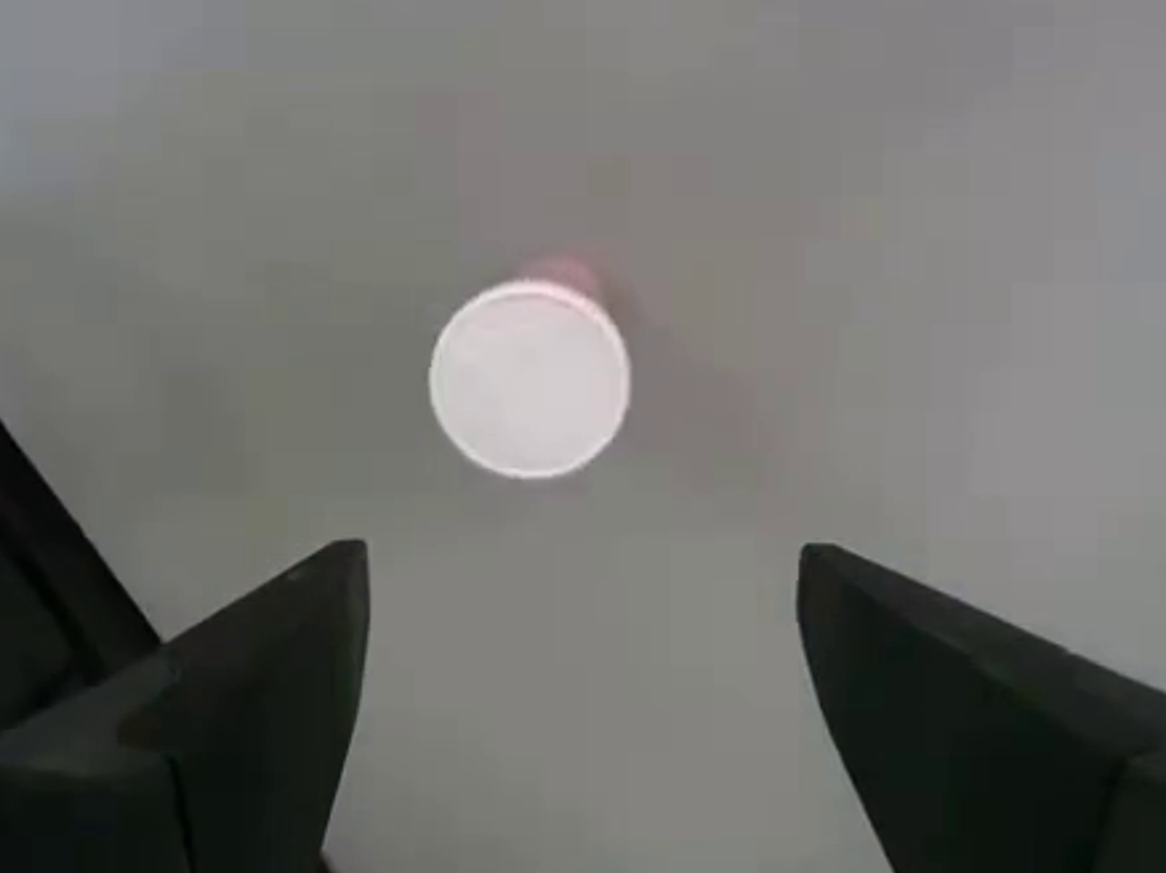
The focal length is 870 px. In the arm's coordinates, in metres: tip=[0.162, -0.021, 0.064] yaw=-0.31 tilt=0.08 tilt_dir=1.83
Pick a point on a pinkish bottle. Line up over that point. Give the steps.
Pinkish bottle: at (533, 379)
Spot straight below the gripper: (571, 406)
Gap right in the picture ≈ -0.007 m
Gap up in the picture ≈ 0.020 m
Picture right, in the arm's axes = (cos(yaw), sin(yaw)) = (cos(-0.31), sin(-0.31)) = (0.952, -0.305)
Picture up, in the arm's axes = (-sin(yaw), cos(yaw)) = (0.305, 0.952)
Move = gap right × picture right + gap up × picture up = -0.007 × (0.952, -0.305) + 0.020 × (0.305, 0.952) = (-0.001, 0.021) m
New position = tip + move = (0.162, -0.021) + (-0.001, 0.021) = (0.161, 0.000) m
Distance to move = √((-0.001)² + 0.021²) = 0.021 m
Lined up before the move (within 0.02 m)? 0.021 ≥ 0.02, so no
